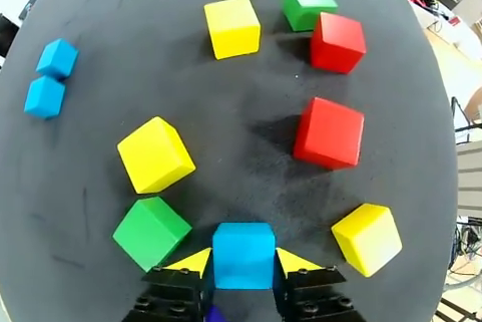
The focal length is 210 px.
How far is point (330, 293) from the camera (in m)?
0.068
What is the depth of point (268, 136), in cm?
12.9
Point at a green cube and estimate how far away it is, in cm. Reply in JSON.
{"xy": [150, 233], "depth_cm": 9.8}
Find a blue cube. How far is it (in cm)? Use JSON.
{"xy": [244, 255], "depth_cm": 9.5}
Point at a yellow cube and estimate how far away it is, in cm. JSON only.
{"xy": [155, 153], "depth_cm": 9.9}
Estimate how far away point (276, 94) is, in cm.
13.0
